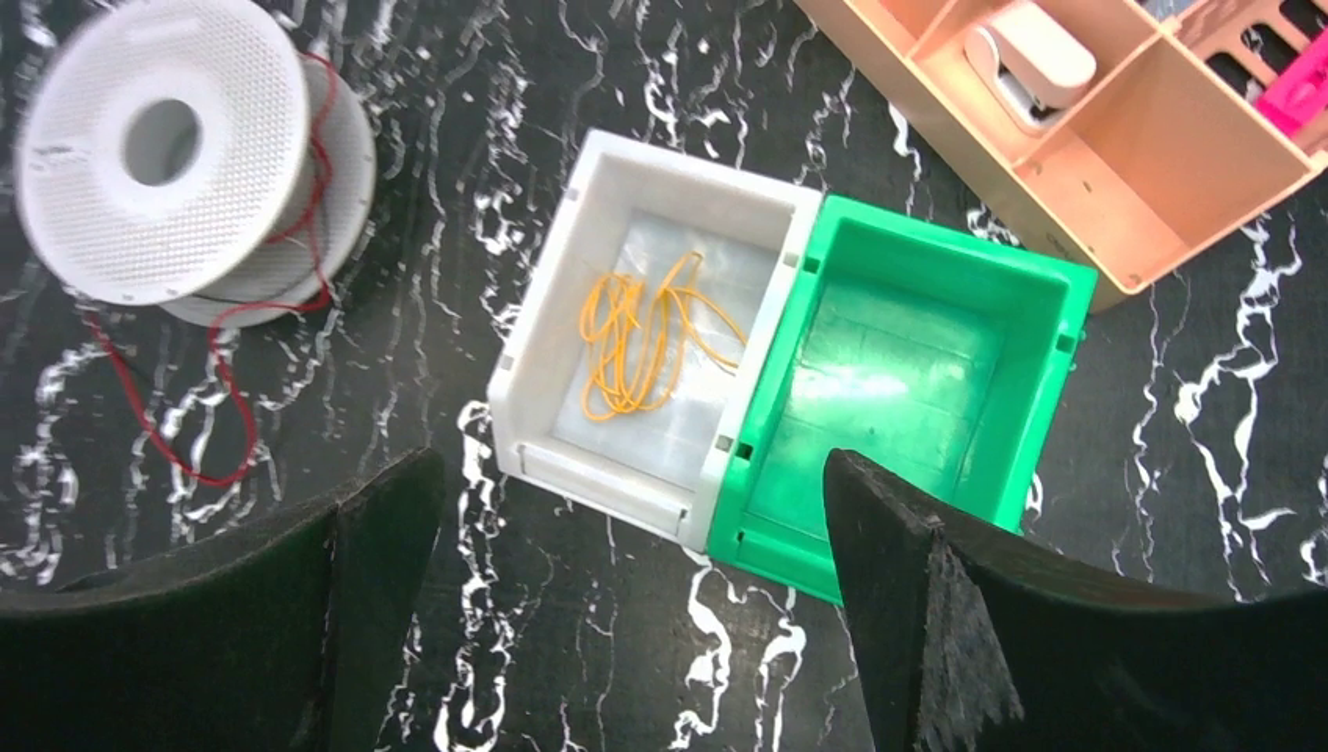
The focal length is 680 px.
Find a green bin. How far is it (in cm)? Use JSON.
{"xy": [901, 408], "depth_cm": 36.6}
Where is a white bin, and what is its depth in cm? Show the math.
Position in the image: (541, 368)
Opposite edges: (583, 503), (700, 159)
Apparent size = √((700 − 583)² + (503 − 159)²) = 363 px
True size ≈ 18.2 cm
Depth = focal length × true size ÷ apparent size = 680 × 18.2 ÷ 363 = 34.1 cm
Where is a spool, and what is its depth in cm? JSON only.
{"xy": [165, 149], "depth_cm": 41.9}
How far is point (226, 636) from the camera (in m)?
0.074
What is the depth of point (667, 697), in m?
0.371
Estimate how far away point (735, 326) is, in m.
0.386
